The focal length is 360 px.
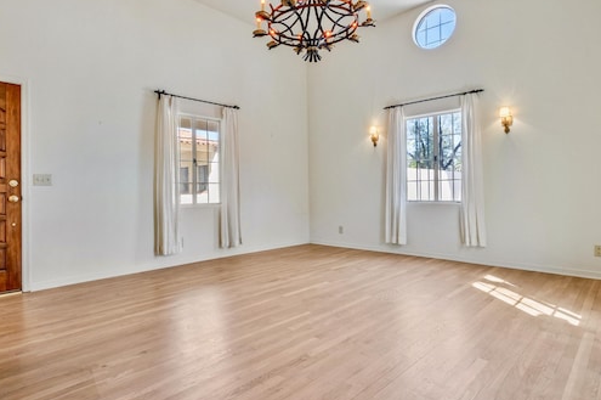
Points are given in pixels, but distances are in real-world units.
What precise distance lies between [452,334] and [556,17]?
14.2 feet

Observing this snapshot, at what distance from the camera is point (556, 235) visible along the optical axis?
4.85 metres

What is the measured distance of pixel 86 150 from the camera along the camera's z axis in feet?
13.7

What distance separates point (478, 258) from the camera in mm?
5427

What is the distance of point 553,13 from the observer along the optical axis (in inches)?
188

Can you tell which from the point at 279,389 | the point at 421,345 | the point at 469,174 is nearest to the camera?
the point at 279,389

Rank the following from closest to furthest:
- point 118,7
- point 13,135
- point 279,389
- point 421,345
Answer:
point 279,389 → point 421,345 → point 13,135 → point 118,7

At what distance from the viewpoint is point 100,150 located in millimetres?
4311

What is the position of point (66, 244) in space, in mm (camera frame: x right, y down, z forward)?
(-2757, 527, 4034)

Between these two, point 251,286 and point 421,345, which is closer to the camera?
point 421,345

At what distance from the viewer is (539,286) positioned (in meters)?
4.24

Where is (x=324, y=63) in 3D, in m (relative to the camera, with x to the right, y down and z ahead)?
(0.45, -2.65, 7.01)

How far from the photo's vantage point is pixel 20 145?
3678mm

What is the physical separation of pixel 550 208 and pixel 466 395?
3811 mm

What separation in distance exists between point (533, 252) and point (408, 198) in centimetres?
180

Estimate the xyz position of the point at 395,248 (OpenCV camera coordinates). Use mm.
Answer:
(1546, 800, 6185)

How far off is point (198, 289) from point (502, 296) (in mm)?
3132

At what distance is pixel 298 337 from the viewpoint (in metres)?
2.68

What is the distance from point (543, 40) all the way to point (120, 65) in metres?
5.45

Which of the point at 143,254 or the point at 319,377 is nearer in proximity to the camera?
the point at 319,377

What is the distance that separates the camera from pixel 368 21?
319 centimetres

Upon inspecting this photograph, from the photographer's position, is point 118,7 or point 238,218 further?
point 238,218

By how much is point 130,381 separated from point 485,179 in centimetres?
503
